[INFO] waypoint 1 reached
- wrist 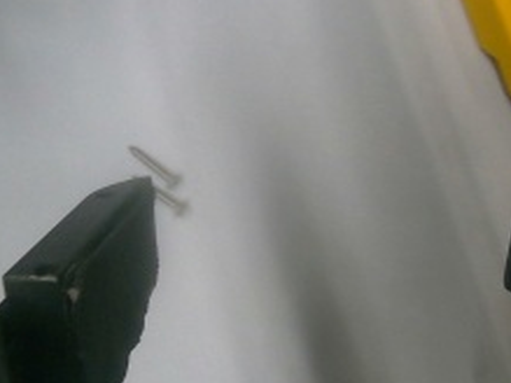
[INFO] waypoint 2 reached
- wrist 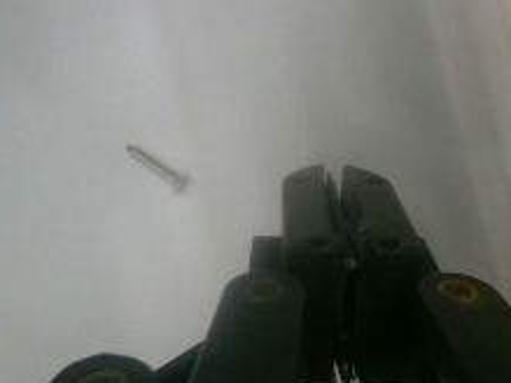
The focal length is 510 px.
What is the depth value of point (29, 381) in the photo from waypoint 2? 183 mm.
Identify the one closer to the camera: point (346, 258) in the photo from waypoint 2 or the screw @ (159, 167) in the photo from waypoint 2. Point (346, 258) in the photo from waypoint 2.
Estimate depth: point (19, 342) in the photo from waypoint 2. 182 mm.
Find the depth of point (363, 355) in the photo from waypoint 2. 80 mm.
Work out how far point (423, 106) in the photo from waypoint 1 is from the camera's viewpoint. 208 mm.
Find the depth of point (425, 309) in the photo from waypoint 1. 195 mm.
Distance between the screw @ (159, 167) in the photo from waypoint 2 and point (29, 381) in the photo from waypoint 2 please 89 mm.
